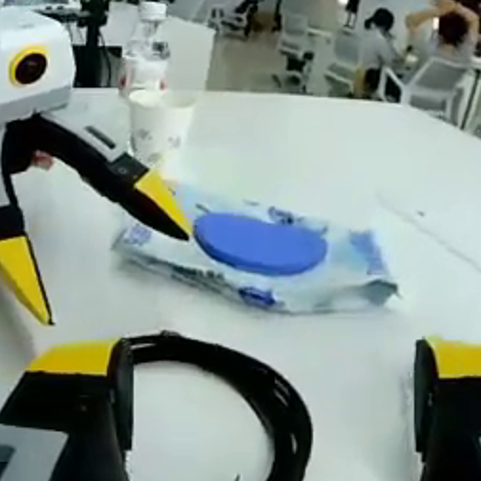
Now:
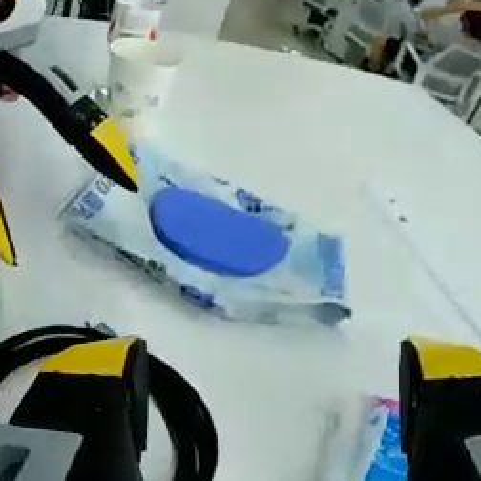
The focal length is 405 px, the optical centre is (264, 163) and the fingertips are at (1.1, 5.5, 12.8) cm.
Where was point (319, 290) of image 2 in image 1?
[365, 273]
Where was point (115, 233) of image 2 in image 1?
[168, 254]
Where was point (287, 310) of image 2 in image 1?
[340, 295]
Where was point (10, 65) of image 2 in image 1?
[44, 129]
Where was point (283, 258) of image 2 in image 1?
[325, 255]
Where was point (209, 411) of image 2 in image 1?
[296, 394]
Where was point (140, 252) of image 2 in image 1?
[197, 266]
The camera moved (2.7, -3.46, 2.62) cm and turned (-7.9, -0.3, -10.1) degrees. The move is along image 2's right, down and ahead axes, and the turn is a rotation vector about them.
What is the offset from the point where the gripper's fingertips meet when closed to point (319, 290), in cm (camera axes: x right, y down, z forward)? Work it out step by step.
Same point in image 1: (365, 273)
Lens distortion: small
Without the rotation = (365, 273) rotated by (7.9, 0.3, 10.1) degrees = (349, 231)
Disparity in y = 231 - 290 = -59 px
Pixels from centre = 231 - 163 = 68 px
Depth = (focal length * move down - pixels from centre * move ahead) / disparity = (405 * (-3.46) - 68 * 2.62) / (-59) = (-1401.3 - 178.16) / (-59) = -1579.46 / (-59) = 26.8 cm
Right of the camera ≈ 3.8 cm
Down from the camera ≈ 8.8 cm
Offset = (right, down, depth) - fingertips = (3.8, 8.8, 26.8) - (1.1, 5.5, 12.8) = (2.7, 3.3, 14.0) cm
Is that point where the fingertips would close? no
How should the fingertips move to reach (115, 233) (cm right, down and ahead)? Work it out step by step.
Same point in image 1: (168, 254)
Lens distortion: large, but it mostly cancels out here
Without the rotation = (168, 254) rotated by (7.9, 0.3, 10.1) degrees = (163, 179)
Disparity in y = 179 - 233 = -54 px
Pixels from centre = 179 - 163 = 16 px
Depth = (focal length * move down - pixels from centre * move ahead) / disparity = (405 * (-3.46) - 16 * 2.62) / (-54) = (-1401.3 - 41.92) / (-54) = -1443.22 / (-54) = 26.7 cm
Right of the camera ≈ -10.4 cm
Down from the camera ≈ 4.9 cm
Offset = (right, down, depth) - fingertips = (-10.4, 4.9, 26.7) - (1.1, 5.5, 12.8) = (-11.5, -0.6, 13.9) cm
Is that point where the fingertips would close? no
